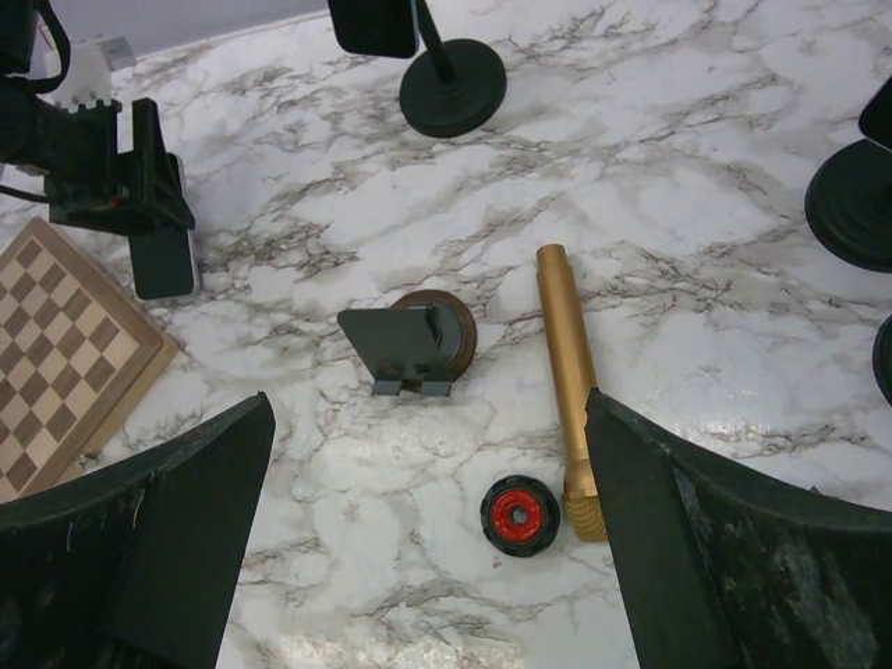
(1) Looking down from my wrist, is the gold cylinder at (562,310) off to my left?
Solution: no
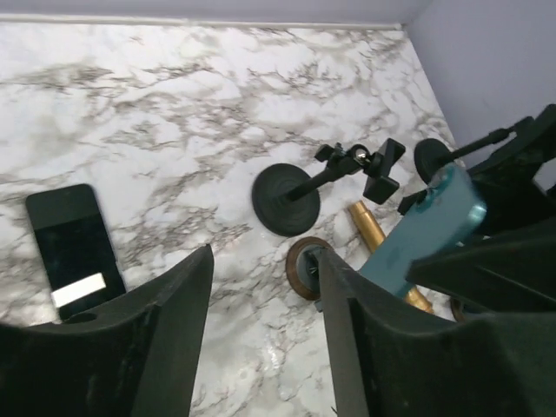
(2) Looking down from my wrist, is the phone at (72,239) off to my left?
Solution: yes
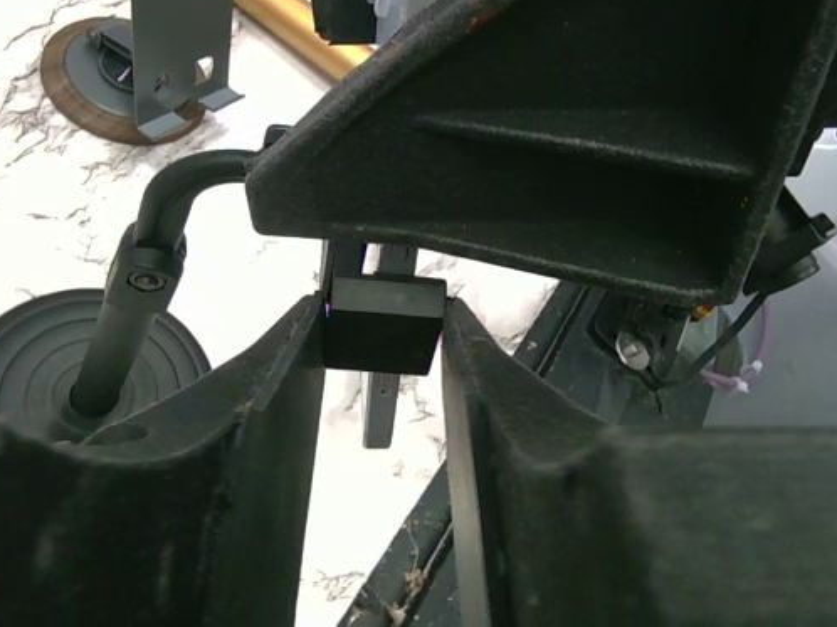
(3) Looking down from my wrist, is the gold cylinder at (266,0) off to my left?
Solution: yes
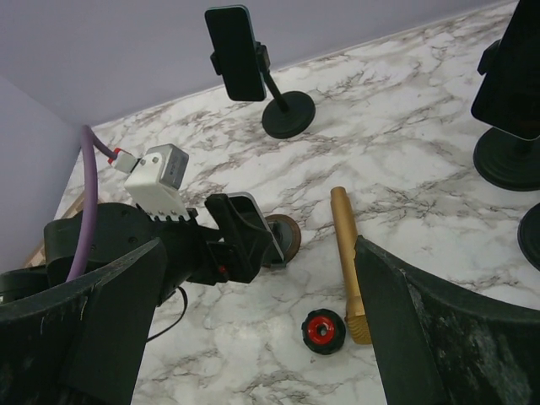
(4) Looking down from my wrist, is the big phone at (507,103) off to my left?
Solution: no
